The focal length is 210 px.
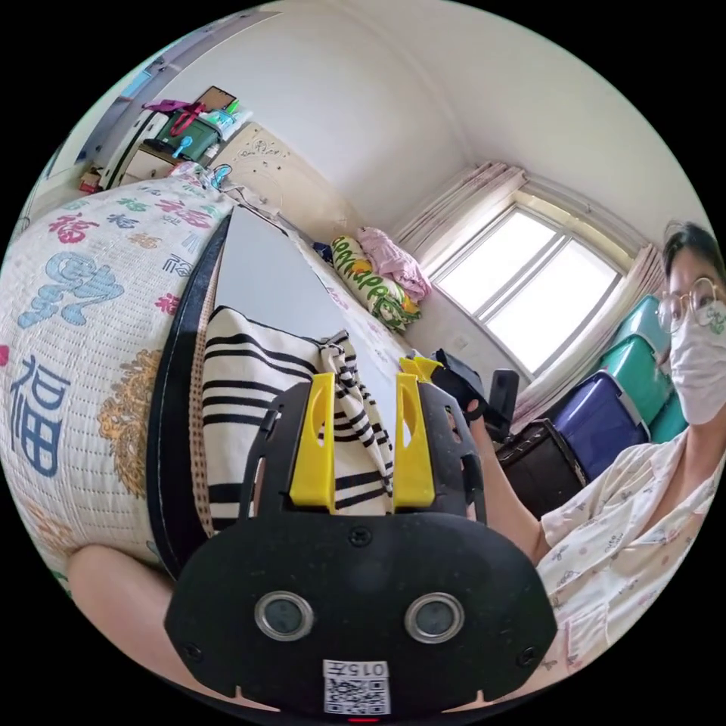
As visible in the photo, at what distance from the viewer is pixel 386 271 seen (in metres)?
1.69

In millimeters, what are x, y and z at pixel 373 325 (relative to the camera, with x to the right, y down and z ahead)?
(44, -296, 1368)

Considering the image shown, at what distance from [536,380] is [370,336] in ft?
4.14

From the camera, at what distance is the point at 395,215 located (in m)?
2.51

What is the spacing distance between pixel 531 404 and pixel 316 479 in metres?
1.61

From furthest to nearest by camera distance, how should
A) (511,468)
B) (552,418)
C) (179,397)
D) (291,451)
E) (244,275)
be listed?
(552,418)
(511,468)
(244,275)
(179,397)
(291,451)

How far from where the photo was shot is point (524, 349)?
1688 millimetres

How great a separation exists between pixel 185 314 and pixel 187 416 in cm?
17.5

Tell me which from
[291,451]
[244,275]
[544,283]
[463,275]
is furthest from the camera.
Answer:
[463,275]

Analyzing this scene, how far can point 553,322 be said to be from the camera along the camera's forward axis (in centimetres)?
154.3

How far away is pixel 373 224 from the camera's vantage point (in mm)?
2479

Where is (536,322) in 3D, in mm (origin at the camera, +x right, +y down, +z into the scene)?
(1667, -474, 1654)

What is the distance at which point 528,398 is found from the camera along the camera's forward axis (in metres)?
1.20

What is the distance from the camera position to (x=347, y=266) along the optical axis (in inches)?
73.30

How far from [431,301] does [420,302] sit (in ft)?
0.40

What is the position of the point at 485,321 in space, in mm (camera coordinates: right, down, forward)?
(1206, -499, 1930)

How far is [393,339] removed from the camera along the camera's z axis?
1.63m

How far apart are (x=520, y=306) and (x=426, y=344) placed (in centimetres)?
109.5

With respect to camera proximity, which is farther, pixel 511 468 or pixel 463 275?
pixel 463 275

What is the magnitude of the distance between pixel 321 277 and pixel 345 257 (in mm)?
866

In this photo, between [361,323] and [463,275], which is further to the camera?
[463,275]

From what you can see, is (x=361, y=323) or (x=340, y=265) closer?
(x=361, y=323)

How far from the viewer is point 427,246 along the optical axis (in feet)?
7.04
